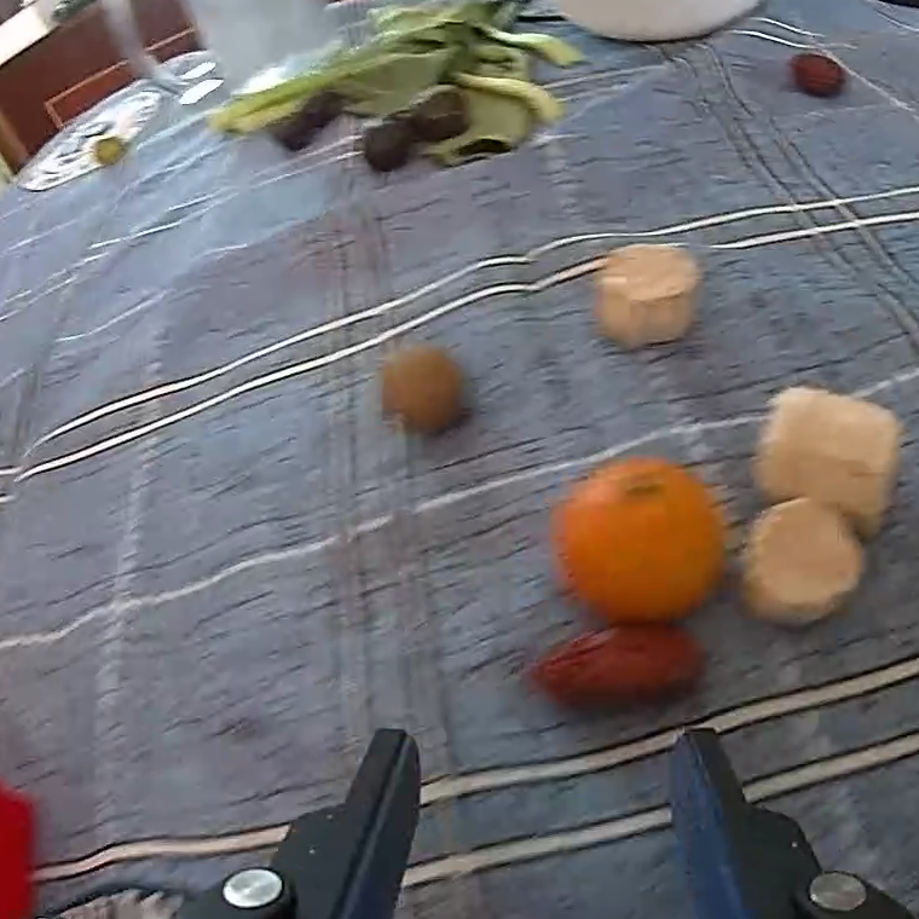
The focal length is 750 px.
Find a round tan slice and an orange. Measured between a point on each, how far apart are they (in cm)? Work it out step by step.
Round tan slice: pixel (801, 556), depth ≈ 13.7 cm
Orange: pixel (640, 535), depth ≈ 13.4 cm
Offset across the image ≈ 3.2 cm
Depth offset = 13.7 - 13.4 = 0.3 cm
Distance = sqrt(offset across the image^2 + depth offset^2) = sqrt(3.2^2 + 0.3^2) = 3.2 cm
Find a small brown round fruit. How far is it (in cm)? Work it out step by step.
Location: (425, 387)
Edge pixels: (381, 392), (464, 387)
Size in the image = sqrt((464 - 381)^2 + (392 - 387)^2) = 83 px
Physical size ≈ 2.1 cm
Depth = focal length * physical size / size in the image = 750 * 2.1 / 83 = 19.0 cm
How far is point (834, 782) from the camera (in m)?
0.12
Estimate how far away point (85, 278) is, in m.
0.29
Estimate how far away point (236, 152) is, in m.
0.33
